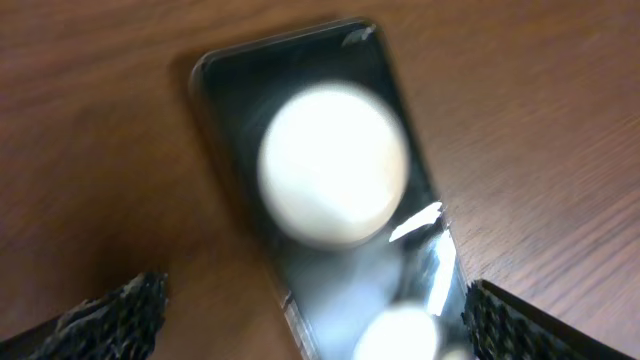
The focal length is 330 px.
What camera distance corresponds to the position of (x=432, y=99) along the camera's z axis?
0.142 m

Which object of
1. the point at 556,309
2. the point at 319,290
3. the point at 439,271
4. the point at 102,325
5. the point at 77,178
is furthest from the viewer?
the point at 556,309

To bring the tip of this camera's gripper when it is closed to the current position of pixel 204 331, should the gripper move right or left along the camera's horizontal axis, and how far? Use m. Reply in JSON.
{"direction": "left", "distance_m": 0.037}

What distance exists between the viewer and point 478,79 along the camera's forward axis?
0.499 feet

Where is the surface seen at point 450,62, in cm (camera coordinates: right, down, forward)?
(5.9, -5.4, 14.6)

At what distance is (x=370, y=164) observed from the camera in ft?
0.402

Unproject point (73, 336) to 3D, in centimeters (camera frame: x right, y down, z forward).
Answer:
(-4.9, 3.1, 6.3)

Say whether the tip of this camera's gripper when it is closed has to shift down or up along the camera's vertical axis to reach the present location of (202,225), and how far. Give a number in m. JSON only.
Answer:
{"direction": "up", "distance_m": 0.019}

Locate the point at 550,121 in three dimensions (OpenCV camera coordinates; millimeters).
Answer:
(121, -31, 170)

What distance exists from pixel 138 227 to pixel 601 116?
0.786 feet

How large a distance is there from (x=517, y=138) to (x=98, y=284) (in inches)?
7.22

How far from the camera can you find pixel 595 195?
18.0cm

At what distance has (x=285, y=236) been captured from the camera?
0.368ft

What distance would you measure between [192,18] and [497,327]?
0.126 m

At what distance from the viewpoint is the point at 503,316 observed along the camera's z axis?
0.071 m

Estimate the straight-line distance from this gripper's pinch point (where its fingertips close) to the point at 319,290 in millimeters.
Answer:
20

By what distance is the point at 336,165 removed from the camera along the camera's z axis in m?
0.117

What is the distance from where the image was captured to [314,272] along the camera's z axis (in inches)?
4.52

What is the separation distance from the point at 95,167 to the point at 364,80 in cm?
9.5

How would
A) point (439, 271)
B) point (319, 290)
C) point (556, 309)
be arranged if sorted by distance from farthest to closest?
1. point (556, 309)
2. point (439, 271)
3. point (319, 290)

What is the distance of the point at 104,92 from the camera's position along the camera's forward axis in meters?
0.098

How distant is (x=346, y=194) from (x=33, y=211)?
9.5cm

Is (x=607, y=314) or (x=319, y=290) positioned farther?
(x=607, y=314)

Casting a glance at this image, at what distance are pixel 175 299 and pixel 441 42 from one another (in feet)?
0.485

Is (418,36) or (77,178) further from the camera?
(418,36)

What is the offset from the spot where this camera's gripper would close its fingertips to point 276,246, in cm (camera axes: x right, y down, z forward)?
(-1.4, -1.1, 1.7)

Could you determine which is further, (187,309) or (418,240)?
(418,240)
